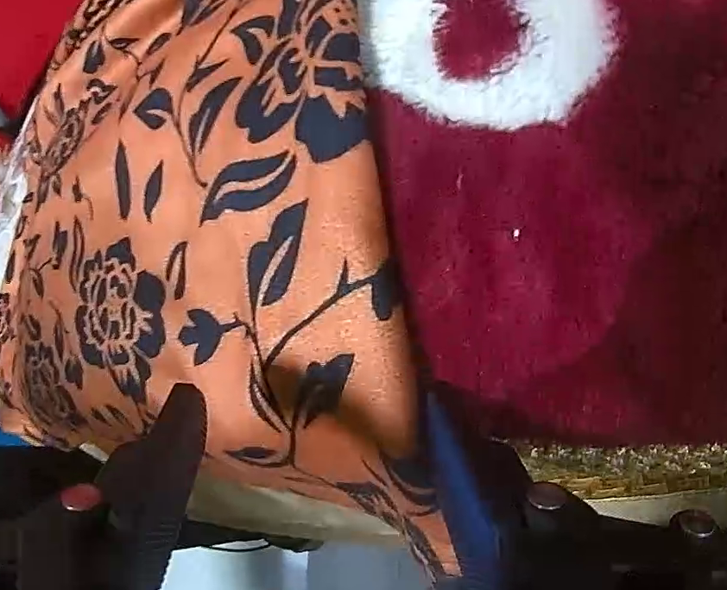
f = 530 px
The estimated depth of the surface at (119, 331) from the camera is 0.21 meters.
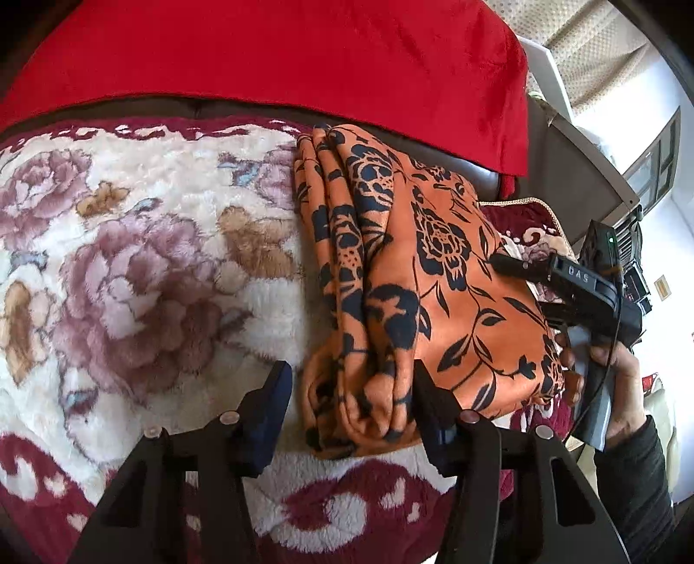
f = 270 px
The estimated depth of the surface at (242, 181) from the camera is 0.19 meters.
